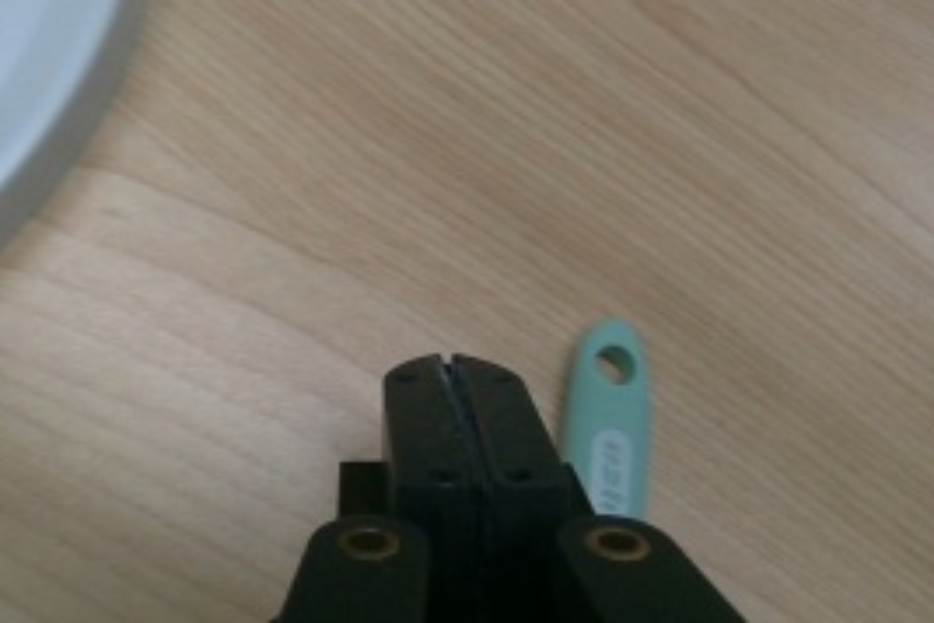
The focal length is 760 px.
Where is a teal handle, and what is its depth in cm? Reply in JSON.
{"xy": [606, 421], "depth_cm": 13.5}
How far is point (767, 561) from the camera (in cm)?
13.5
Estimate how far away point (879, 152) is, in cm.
16.0
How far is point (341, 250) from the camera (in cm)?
14.0
